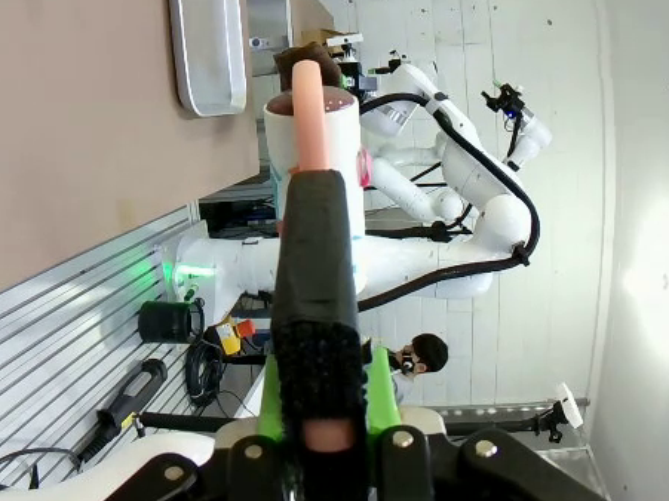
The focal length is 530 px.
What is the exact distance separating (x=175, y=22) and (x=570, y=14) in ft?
11.689

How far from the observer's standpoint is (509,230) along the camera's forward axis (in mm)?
1014

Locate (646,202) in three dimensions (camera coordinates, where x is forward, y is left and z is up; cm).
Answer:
(303.3, -199.8, 30.5)

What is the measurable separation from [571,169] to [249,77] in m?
3.281

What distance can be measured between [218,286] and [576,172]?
3429 mm

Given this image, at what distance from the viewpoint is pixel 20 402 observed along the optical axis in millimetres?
581

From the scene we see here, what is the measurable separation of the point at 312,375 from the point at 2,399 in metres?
0.609

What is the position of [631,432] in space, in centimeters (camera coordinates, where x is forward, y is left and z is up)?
(326.0, -211.3, -128.4)

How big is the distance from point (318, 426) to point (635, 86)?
3616 mm

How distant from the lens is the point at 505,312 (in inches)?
163.18

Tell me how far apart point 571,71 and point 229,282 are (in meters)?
3.424

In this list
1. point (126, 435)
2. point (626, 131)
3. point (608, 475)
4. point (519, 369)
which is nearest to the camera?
point (126, 435)

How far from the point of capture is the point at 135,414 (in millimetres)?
841

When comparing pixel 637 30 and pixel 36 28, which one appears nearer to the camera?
pixel 36 28

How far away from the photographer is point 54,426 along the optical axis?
0.646 metres

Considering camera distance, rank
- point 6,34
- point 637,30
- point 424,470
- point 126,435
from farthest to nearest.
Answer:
point 637,30
point 126,435
point 6,34
point 424,470

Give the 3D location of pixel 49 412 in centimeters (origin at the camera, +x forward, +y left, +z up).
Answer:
(64.4, 39.1, -22.5)

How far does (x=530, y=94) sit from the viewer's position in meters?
3.638

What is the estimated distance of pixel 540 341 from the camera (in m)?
4.172

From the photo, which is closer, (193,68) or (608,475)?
(193,68)

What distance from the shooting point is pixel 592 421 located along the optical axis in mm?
4128

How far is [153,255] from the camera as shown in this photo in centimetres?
98.4

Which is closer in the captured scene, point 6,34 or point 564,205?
point 6,34
